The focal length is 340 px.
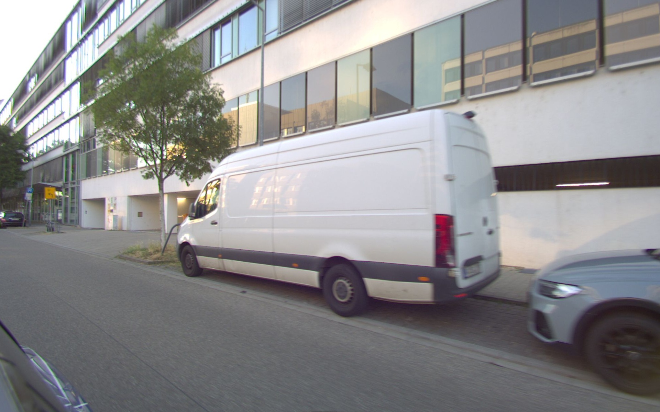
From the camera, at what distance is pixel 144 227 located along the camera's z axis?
24285 millimetres

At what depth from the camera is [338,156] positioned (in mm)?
4734

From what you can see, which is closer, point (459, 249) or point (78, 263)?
point (459, 249)

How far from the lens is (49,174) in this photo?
38035mm

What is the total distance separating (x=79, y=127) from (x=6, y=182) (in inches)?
422

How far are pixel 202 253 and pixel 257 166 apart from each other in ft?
7.38

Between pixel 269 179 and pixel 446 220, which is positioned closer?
pixel 446 220

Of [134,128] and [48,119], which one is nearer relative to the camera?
[134,128]

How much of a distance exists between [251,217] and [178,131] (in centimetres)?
496

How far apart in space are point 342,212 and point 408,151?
3.89ft

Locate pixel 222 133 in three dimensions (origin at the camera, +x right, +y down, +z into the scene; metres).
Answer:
(-3.00, -2.04, 10.05)

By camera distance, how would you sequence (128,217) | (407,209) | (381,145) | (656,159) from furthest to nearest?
(128,217), (656,159), (381,145), (407,209)

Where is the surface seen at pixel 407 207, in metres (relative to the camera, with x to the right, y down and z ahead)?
(0.96, 0.03, 3.98)

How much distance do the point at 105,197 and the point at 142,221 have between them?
191 inches

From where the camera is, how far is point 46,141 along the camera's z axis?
39.3 m

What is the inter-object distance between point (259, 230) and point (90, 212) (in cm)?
3217

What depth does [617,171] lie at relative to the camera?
9441mm

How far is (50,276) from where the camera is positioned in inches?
305

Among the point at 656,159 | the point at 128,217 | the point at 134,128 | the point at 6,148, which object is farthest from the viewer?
the point at 6,148

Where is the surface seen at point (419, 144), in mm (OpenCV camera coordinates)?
(1094, -679, 3967)

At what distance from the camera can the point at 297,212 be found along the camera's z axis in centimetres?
517

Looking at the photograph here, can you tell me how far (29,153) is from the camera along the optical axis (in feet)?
122

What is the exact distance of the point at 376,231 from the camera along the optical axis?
4212 millimetres
